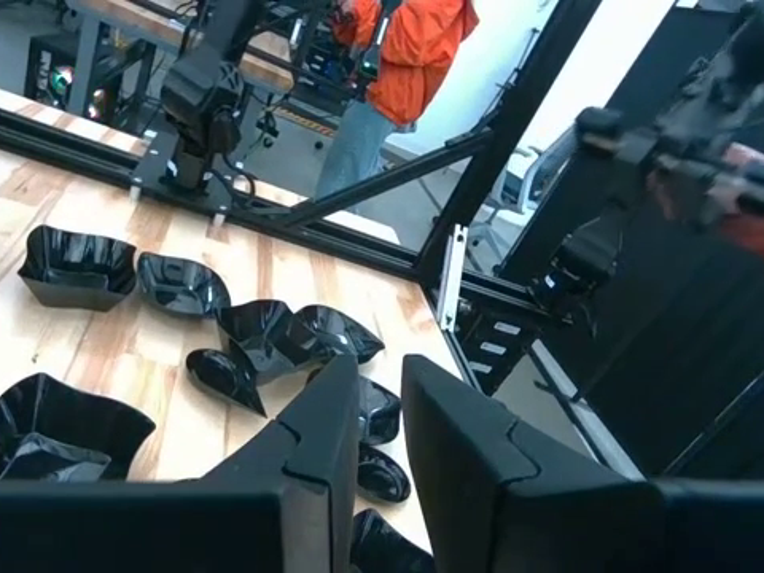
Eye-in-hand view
Measured only along the gripper's pointing direction, how far away from the fingertips is the square black dish at x=75, y=271?
[a] 35.7 centimeters [b] 143.7 centimeters [c] 71.6 centimeters [d] 288.5 centimeters
a
How far left or right should I steer the arm to line up with the square black dish at x=75, y=271?
[a] 25.3 centimeters left [b] 25.3 centimeters right
a
